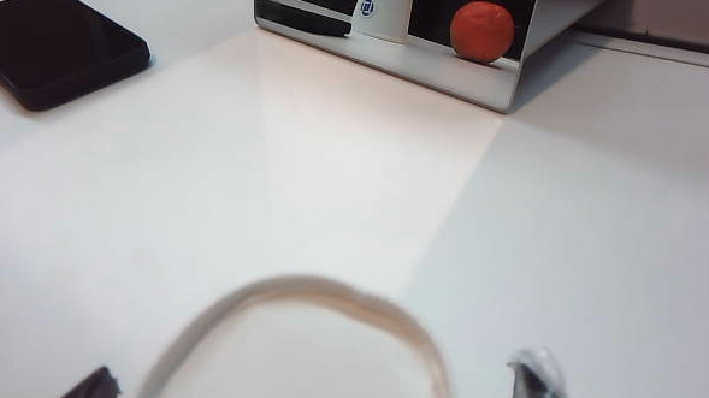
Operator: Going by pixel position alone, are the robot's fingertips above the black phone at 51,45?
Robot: no
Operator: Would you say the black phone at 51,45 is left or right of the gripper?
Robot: left
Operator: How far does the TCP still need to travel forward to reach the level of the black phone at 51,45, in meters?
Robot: 0.271 m
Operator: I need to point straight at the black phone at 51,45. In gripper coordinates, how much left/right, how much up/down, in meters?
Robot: left: 0.199 m / down: 0.039 m
